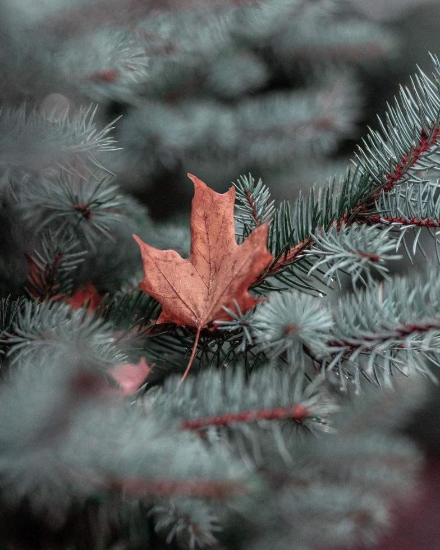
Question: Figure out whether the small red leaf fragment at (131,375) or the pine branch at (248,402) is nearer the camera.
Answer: pine branch

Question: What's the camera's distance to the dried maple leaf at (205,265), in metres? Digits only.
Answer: 0.390

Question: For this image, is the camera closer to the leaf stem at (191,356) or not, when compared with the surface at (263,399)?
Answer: no

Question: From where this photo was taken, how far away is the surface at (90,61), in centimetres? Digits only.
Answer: 48.9

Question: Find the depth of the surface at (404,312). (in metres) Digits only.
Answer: 0.334

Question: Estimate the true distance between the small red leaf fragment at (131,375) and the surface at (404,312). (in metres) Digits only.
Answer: 0.143

